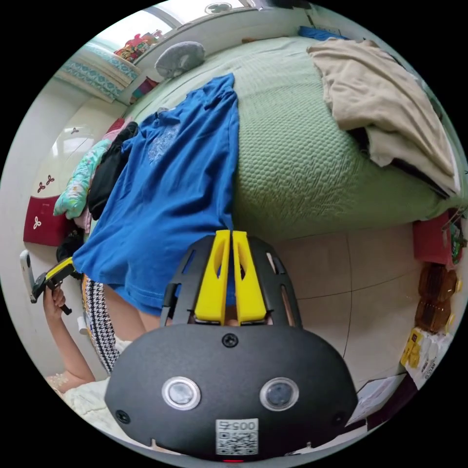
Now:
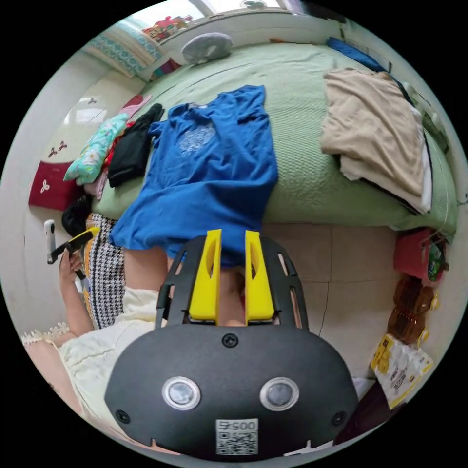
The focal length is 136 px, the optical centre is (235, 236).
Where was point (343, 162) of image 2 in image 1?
[373, 138]
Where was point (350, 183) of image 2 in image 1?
[381, 171]
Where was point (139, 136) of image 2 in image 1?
[113, 160]
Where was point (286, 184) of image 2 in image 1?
[292, 186]
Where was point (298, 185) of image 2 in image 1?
[310, 184]
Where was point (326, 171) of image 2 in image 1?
[347, 157]
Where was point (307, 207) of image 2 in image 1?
[328, 216]
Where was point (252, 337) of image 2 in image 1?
on the gripper
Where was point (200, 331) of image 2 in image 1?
on the gripper
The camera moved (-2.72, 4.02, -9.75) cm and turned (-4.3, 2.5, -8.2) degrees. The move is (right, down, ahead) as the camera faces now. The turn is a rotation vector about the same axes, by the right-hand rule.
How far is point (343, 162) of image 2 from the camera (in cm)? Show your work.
In image 1: (373, 138)
Lens distortion: too large to triangulate
Estimated depth ≈ 17.1 cm
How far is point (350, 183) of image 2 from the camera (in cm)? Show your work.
In image 1: (381, 171)
Lens distortion: too large to triangulate
Estimated depth ≈ 20.8 cm
